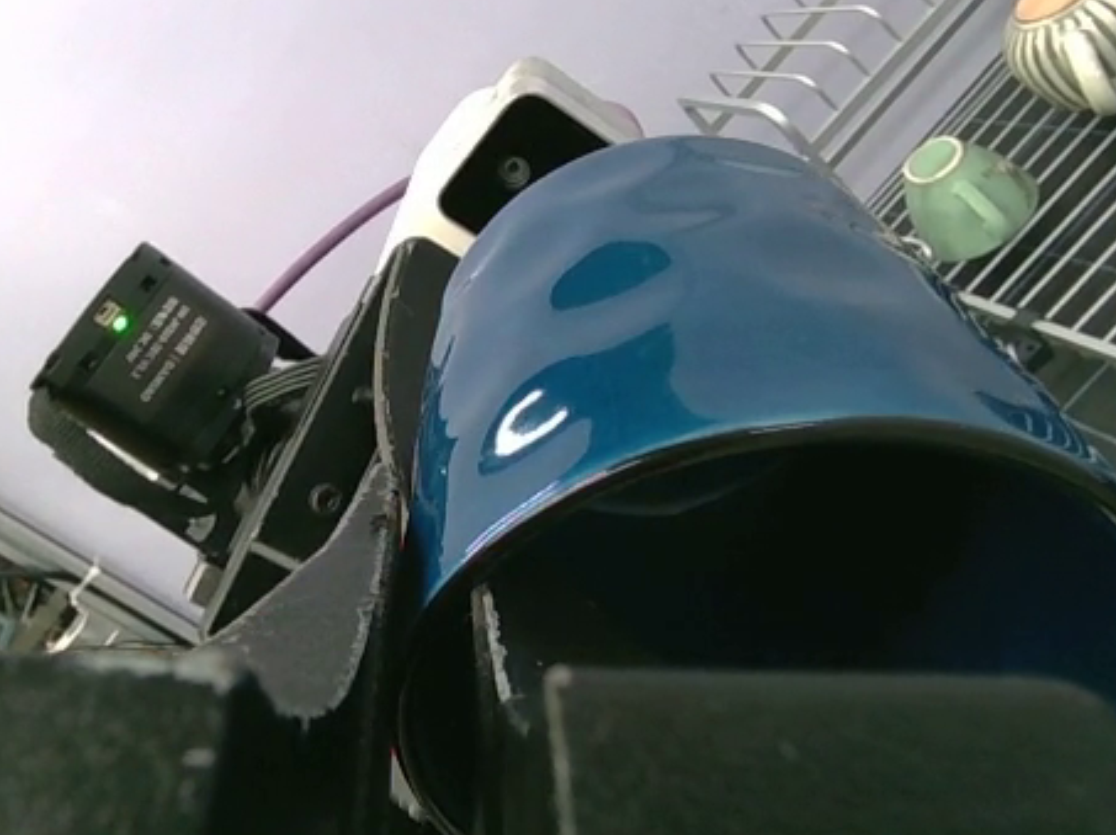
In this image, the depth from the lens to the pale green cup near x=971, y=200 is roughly 0.651 m.
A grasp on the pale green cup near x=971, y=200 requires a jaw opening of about 0.090 m.
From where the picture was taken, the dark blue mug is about 0.098 m away.
